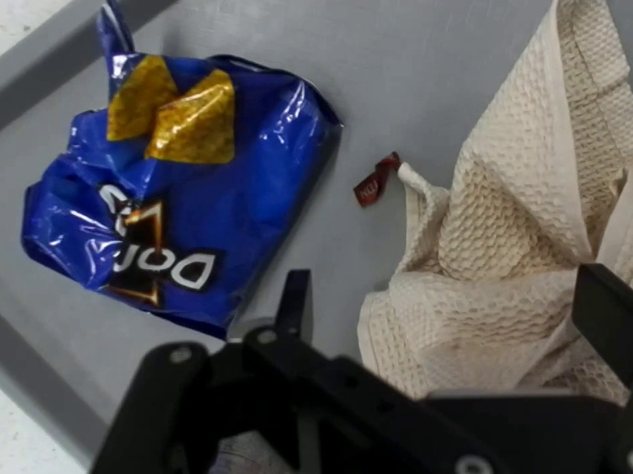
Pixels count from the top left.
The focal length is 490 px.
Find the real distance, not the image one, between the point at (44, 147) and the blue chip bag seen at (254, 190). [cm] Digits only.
11.6

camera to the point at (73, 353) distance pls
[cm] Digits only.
29.6

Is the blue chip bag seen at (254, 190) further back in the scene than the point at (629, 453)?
Yes.

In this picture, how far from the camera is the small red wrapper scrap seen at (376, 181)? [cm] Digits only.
25.1

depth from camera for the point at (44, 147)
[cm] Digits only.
25.6

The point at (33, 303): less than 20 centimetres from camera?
No.

